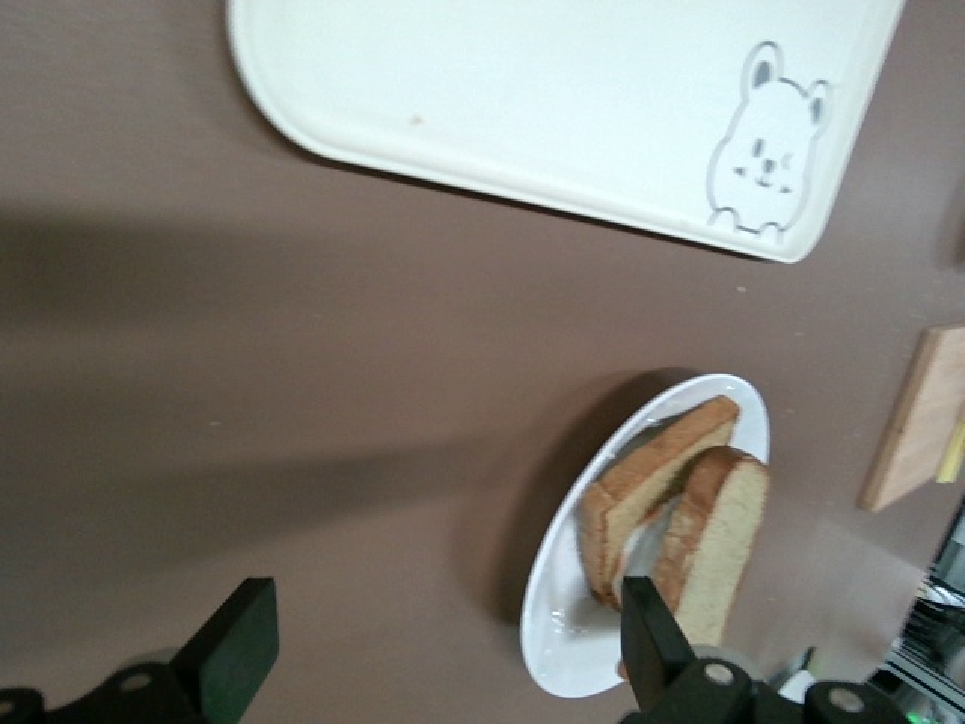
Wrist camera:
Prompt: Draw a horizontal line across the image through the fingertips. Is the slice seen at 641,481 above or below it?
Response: above

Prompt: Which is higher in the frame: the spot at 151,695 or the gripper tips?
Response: the gripper tips

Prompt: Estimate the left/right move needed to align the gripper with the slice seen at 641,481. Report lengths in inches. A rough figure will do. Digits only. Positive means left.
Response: -4

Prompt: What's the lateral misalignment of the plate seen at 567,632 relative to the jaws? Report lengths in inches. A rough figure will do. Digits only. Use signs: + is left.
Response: -2

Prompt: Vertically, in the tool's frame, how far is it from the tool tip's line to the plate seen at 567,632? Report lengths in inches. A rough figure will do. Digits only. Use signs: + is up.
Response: -5

